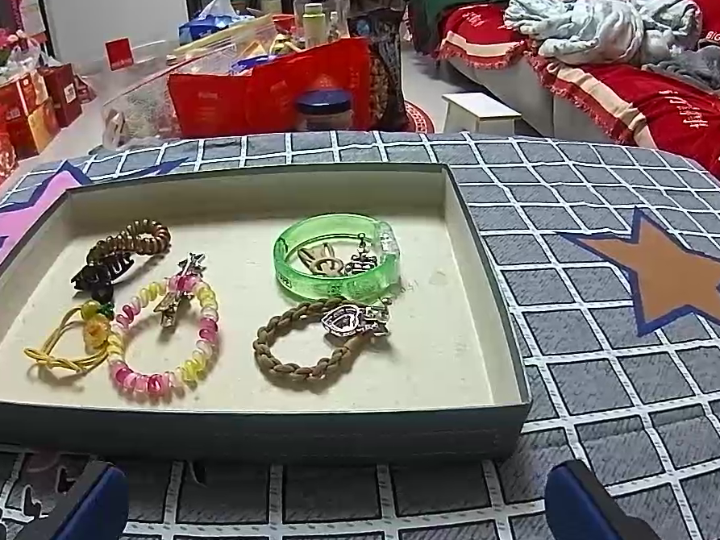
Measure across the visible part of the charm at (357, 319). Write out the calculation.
Real span ≈ 3.3 cm
Edges: (322, 322), (388, 318)
Apparent span = √((388 - 322)² + (322 - 318)²) = 66 px
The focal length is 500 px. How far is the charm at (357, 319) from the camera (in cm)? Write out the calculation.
Depth = focal length · real span / apparent span = 500 · 3.3 / 66 = 25.0 cm
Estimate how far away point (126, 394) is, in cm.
22.5
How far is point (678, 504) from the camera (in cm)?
16.5
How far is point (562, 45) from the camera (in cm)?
119.3
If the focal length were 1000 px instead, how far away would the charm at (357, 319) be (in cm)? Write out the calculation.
Depth = focal length · real span / apparent span = 1000 · 3.3 / 66 = 50.0 cm
